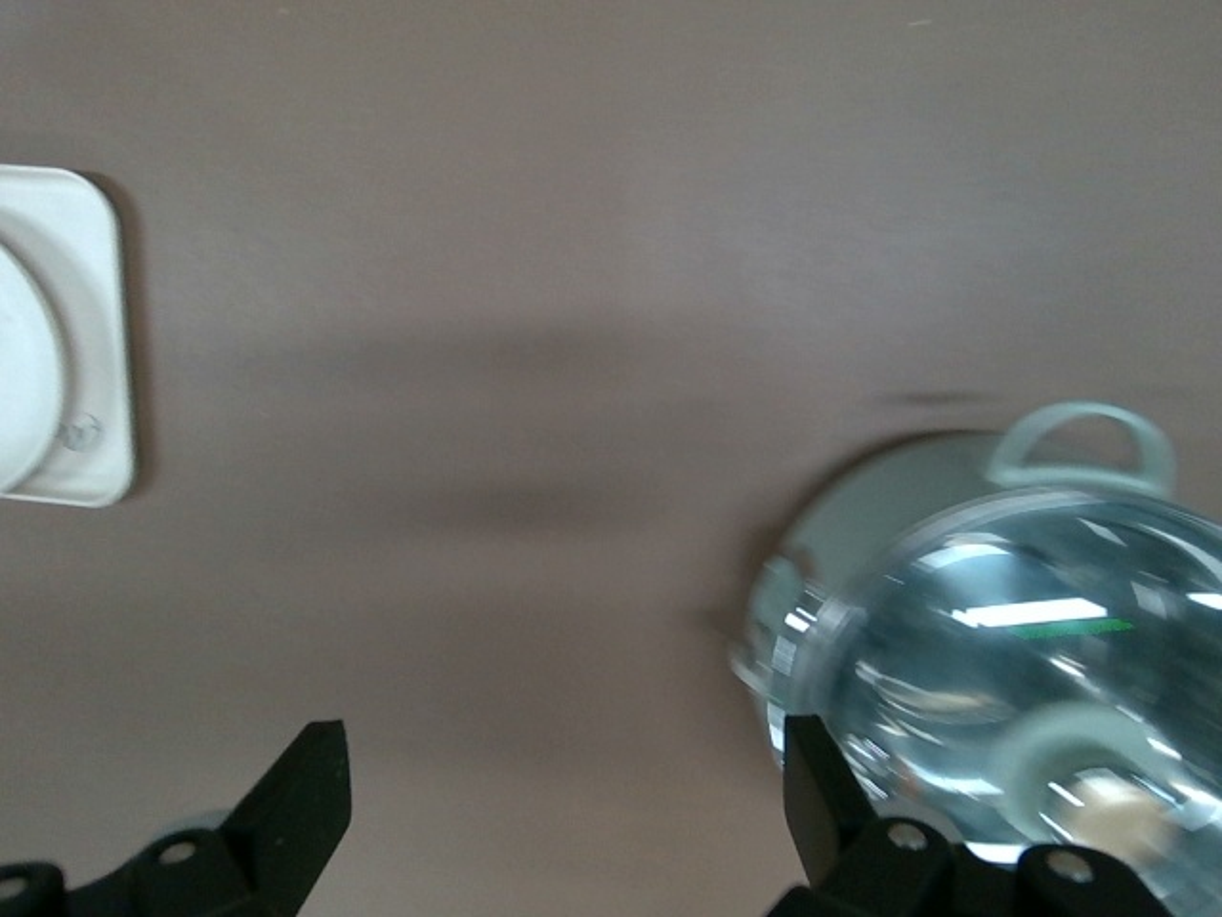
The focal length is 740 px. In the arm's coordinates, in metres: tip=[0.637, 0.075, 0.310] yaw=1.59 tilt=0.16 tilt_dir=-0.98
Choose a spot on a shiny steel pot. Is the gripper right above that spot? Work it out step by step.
Shiny steel pot: pixel (993, 631)
Where the gripper would land: (660, 457)
Offset right in the image ~ 0.192 m
Offset up in the image ~ -0.087 m
Image right, in the arm's axes = (cos(yaw), sin(yaw)) = (cos(1.59), sin(1.59)) = (-0.019, 1.000)
Image up, in the arm's axes = (-sin(yaw), cos(yaw)) = (-1.000, -0.019)
Move = offset right * image right + offset up * image up = 0.192 * (-0.019, 1.000) + (-0.087) * (-1.000, -0.019) = (0.083, 0.194) m
New position = tip + move = (0.637, 0.075) + (0.083, 0.194) = (0.720, 0.269) m
Length of the move = sqrt(0.083**2 + 0.194**2) = 0.211 m
Lined up (within 0.02 m)? 0.211 >= 0.02, so no
